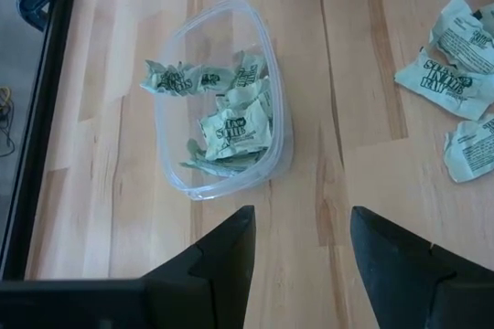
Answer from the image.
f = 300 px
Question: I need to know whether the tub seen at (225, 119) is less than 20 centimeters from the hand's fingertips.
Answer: Yes.

